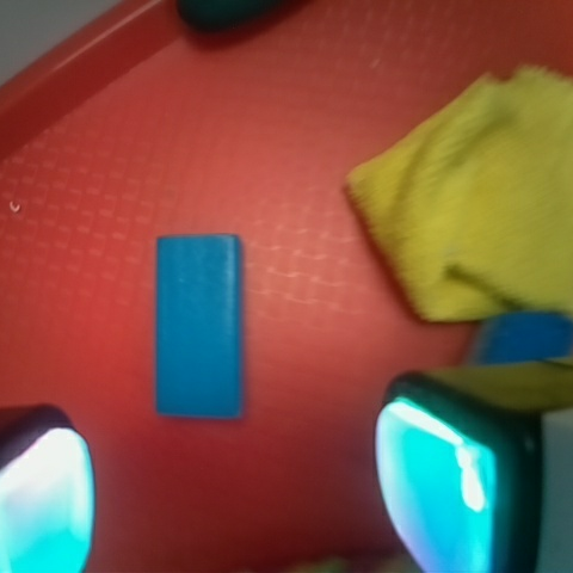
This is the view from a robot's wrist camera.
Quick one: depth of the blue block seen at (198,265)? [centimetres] About 13.7 cm
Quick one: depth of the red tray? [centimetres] About 15.8 cm
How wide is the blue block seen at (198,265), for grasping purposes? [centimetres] About 3.0 cm
